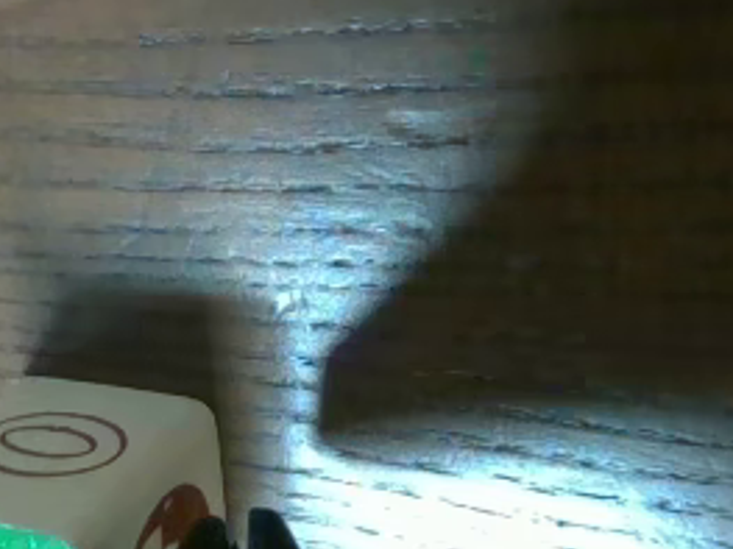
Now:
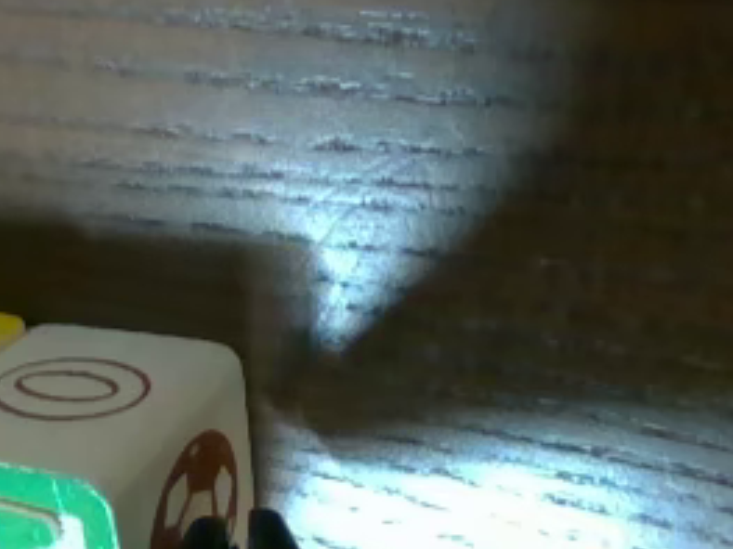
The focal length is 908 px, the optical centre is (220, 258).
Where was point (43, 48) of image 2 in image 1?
out of view
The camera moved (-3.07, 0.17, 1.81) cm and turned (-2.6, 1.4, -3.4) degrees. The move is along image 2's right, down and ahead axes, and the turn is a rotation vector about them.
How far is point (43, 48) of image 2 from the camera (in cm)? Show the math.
Match in image 1: out of view, so can't triangulate
Depth by eye ≈ 10.3 cm
